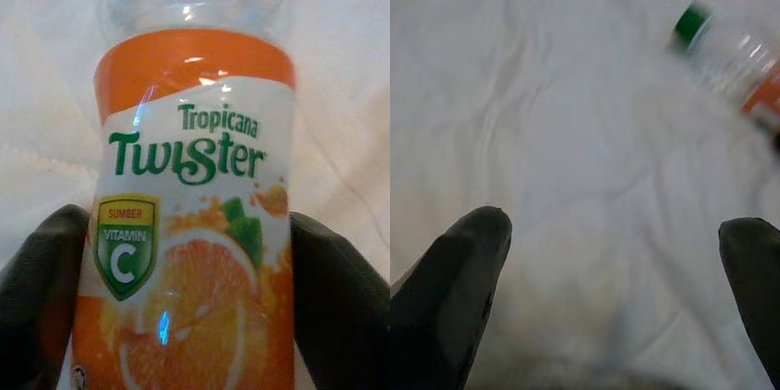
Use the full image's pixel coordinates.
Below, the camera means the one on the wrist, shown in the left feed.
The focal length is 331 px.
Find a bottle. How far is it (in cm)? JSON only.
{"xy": [194, 211], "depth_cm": 6.9}
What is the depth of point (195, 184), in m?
0.070
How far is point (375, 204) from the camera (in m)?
0.106
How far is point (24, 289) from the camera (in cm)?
6.1
